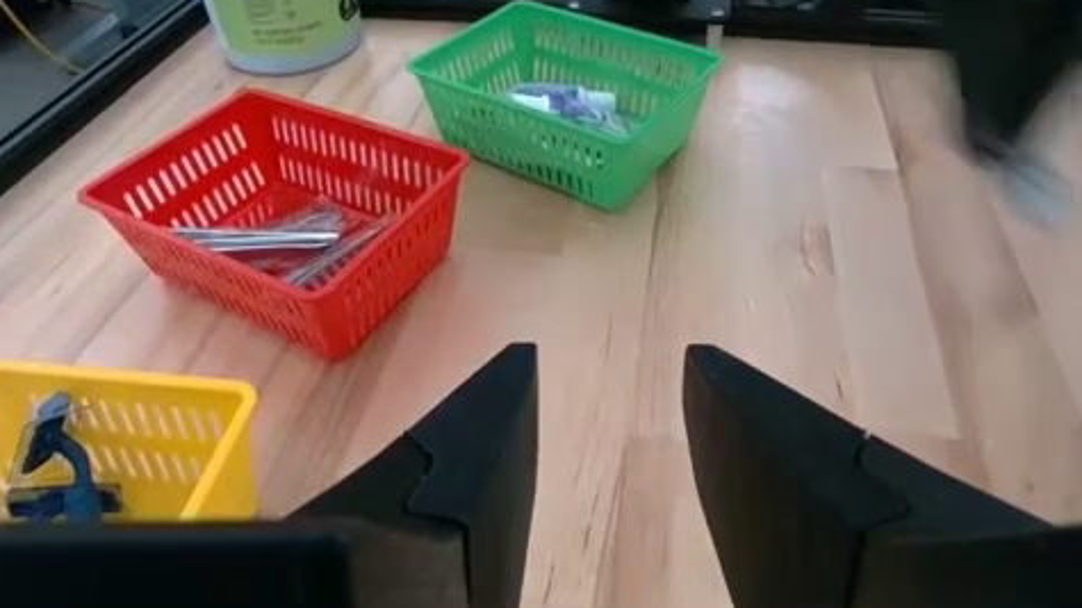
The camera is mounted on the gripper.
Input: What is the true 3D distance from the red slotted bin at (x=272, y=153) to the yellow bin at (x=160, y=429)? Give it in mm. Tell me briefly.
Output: Best guess: 195 mm.
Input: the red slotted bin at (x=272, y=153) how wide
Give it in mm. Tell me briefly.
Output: Maybe 152 mm.
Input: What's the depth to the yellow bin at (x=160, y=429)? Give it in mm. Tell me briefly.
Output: The yellow bin at (x=160, y=429) sits about 266 mm away.
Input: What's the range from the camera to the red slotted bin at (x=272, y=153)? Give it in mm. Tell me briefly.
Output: Looks like 419 mm.
